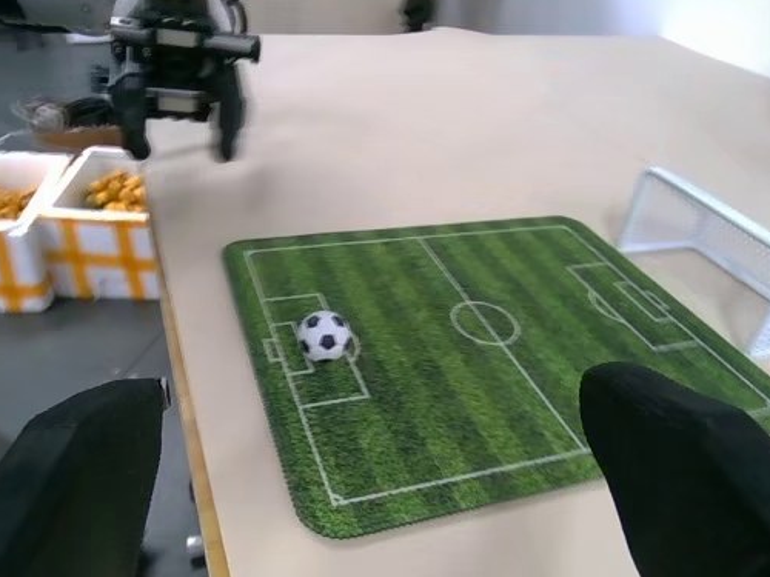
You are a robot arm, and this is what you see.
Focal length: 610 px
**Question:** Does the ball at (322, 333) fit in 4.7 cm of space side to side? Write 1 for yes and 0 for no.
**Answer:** 1

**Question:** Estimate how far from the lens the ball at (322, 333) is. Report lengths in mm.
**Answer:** 267 mm

